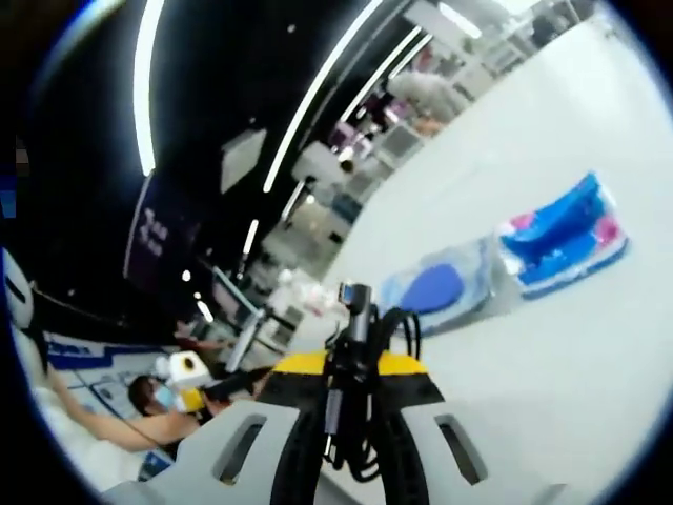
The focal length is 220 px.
1. Taking 0.47 m as the threshold, is the surface at (x=489, y=239) beyond it from the camera? Reply YES or NO.
NO
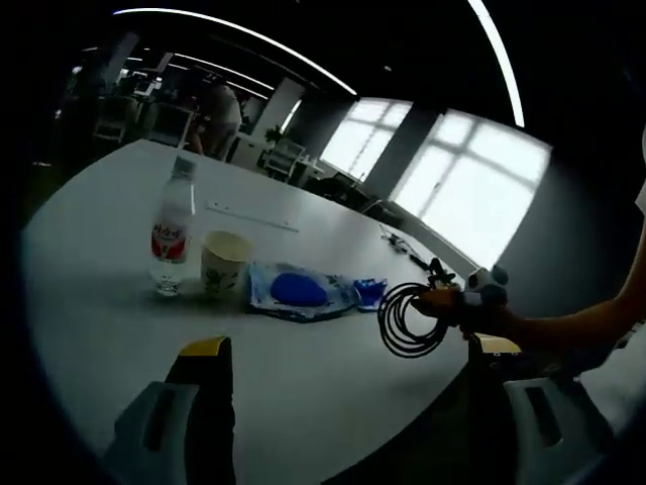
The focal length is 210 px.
2. Taking 0.6 m as the threshold, is the small blue packet at (x=369, y=292) beyond it from the camera? Reply YES or NO.
NO
